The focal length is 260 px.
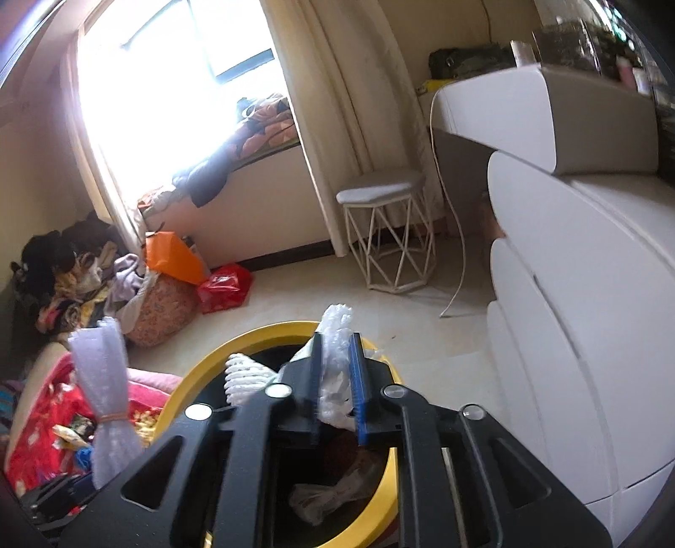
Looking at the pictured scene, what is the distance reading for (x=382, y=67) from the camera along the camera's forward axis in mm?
794

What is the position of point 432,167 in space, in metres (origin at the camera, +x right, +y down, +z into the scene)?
(0.433, -0.494, 1.032)

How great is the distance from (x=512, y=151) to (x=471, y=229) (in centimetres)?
95.8

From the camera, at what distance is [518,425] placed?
416 millimetres

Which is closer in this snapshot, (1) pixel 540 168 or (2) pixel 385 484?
(2) pixel 385 484

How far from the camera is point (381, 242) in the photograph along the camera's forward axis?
133.6 centimetres

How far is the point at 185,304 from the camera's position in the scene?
1.394 m

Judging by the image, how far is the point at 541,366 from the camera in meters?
0.316

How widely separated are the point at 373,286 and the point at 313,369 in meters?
1.046

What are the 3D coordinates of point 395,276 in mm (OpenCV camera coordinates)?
(261, -5, 1114)

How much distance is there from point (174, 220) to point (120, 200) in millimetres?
504

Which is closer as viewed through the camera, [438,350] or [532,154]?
[532,154]

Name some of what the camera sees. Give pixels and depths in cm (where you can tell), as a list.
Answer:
- white dresser (570, 295)
- white wire stool (384, 190)
- yellow-rimmed black bin (203, 363): 27.8 cm

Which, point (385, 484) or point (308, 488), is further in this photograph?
point (308, 488)

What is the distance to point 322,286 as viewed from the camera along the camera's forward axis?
4.199 feet

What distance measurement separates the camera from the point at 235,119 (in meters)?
1.180

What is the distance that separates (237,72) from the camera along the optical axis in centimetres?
143.7

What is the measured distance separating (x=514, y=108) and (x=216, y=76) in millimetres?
2202
